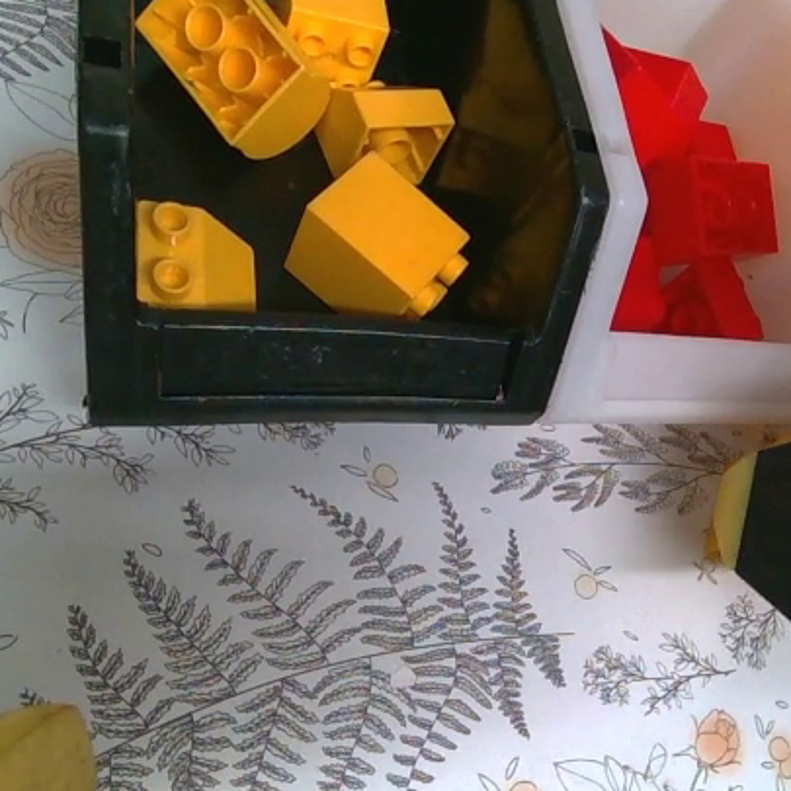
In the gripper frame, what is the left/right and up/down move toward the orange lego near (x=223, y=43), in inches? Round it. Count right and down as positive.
-3, -3
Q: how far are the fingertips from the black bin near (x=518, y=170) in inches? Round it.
6
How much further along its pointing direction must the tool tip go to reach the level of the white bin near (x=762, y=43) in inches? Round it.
10
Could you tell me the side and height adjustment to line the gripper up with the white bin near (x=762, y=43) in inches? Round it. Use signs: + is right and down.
4, -3
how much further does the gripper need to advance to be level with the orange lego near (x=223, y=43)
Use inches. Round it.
7
